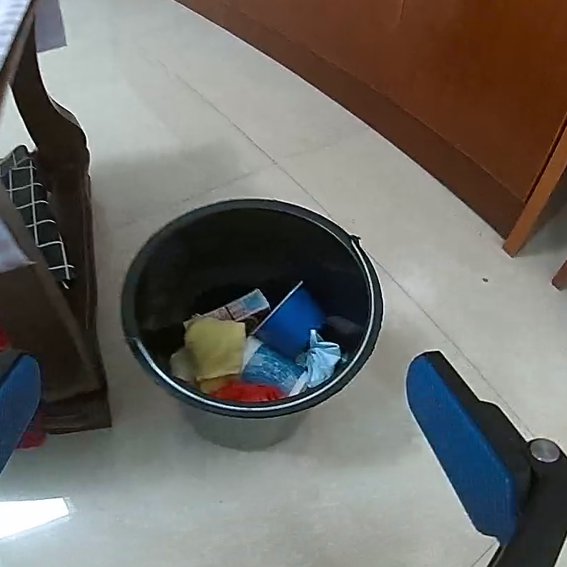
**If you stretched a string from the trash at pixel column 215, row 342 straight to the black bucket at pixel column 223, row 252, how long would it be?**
As the crow flies, the trash at pixel column 215, row 342 to the black bucket at pixel column 223, row 252 is 0.106 m.

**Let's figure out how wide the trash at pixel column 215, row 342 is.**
The width of the trash at pixel column 215, row 342 is 0.064 m.

